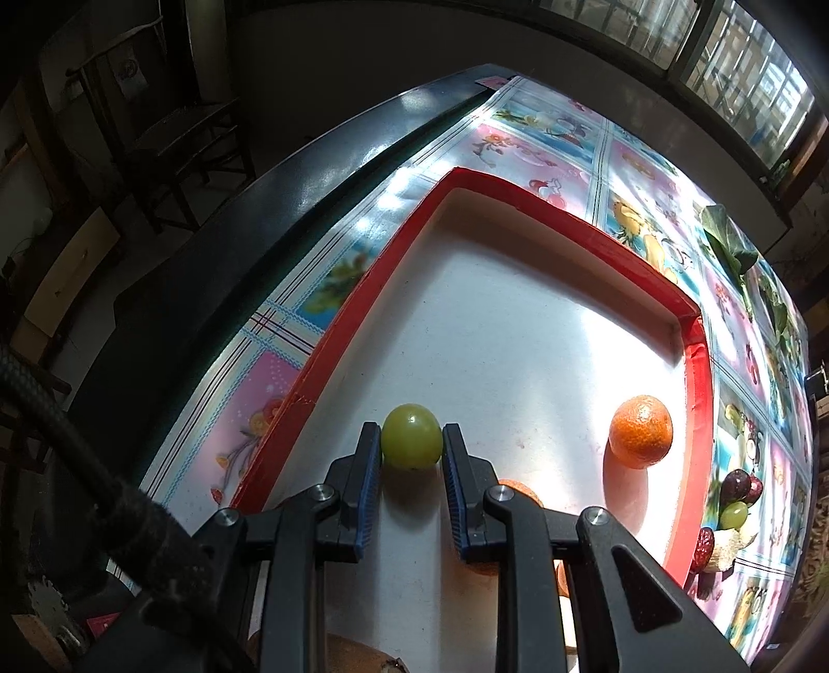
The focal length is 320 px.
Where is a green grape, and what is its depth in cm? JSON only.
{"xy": [412, 436], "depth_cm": 11.0}
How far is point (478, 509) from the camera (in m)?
0.07
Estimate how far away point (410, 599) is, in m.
0.10
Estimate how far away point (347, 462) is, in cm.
9.6
